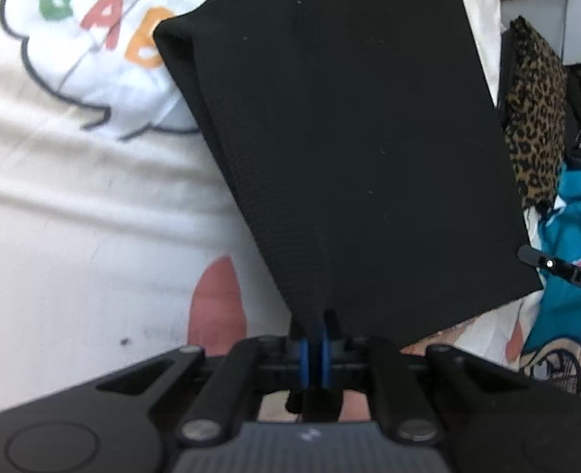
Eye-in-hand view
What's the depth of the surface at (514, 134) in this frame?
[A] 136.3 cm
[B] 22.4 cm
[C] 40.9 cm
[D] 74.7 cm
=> C
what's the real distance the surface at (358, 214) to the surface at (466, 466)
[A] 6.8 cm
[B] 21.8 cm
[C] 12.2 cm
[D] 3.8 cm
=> B
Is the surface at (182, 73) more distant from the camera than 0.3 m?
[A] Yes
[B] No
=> B
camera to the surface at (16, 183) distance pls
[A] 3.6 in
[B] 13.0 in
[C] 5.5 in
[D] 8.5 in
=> C
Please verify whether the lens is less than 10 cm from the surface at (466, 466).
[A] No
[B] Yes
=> B
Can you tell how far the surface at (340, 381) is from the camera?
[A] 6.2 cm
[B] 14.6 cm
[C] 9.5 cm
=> C
